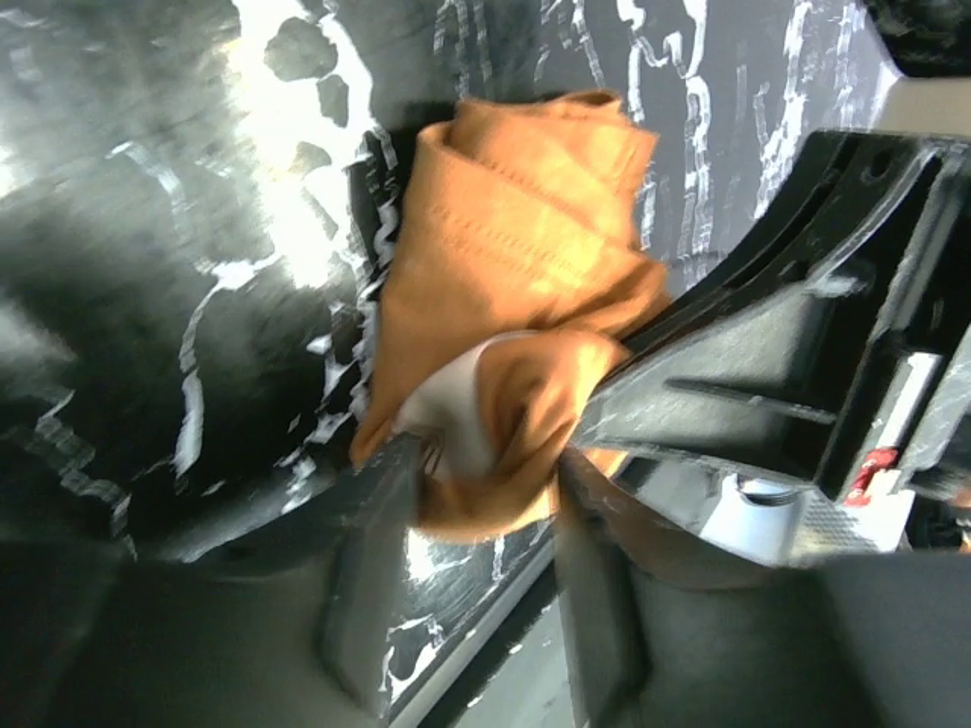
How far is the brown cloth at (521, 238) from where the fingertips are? Close to 5.2 centimeters.
